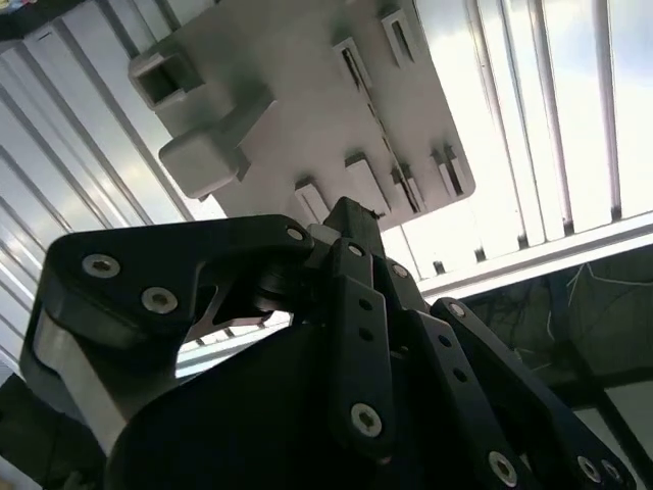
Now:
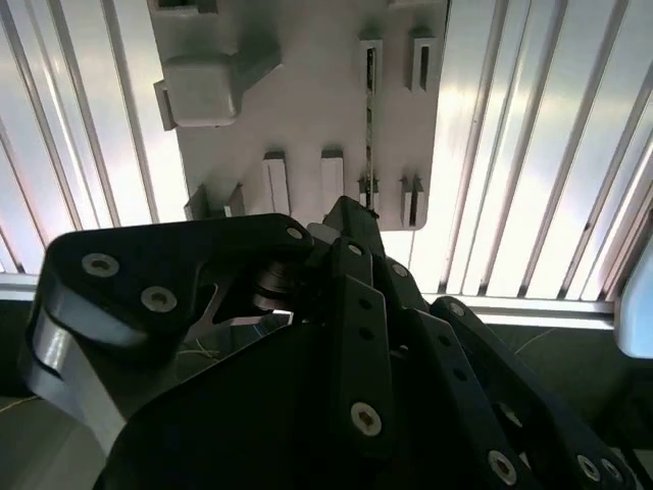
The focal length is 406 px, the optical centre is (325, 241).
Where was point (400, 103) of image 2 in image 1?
[398, 84]
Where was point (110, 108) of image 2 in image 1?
[157, 200]
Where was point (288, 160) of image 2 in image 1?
[318, 181]
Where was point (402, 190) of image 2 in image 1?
[436, 164]
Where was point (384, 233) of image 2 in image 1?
[438, 211]
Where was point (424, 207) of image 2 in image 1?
[466, 172]
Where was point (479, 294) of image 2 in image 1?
[566, 234]
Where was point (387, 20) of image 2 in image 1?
[351, 16]
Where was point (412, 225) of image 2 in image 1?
[460, 193]
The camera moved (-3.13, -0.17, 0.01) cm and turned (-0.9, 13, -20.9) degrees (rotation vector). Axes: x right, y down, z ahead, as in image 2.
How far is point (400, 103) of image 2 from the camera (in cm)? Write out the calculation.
Match in image 1: (398, 84)
Lens distortion: small
With the camera's turn undone = (398, 84) rotated by (0.9, -13, 20.9) degrees = (358, 101)
Parallax in x = 358 - 400 = -42 px
Pixels from centre = 358 - 325 = 33 px
Depth = (focal length * move right - pixels from centre * move ahead) / parallax = (406 * (-3.13) - 33 * 0.01) / (-42) = (-1270.78 - 0.33) / (-42) = -1271.11 / (-42) = 30.3 cm
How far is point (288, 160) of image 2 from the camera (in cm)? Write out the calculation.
Match in image 1: (318, 181)
Lens distortion: small
With the camera's turn undone = (318, 181) rotated by (0.9, -13, 20.9) degrees = (250, 158)
Parallax in x = 250 - 288 = -38 px
Pixels from centre = 250 - 325 = -75 px
Depth = (focal length * move right - pixels from centre * move ahead) / parallax = (406 * (-3.13) - (-75) * 0.01) / (-38) = (-1270.78 - (-0.75)) / (-38) = -1270.03 / (-38) = 33.4 cm
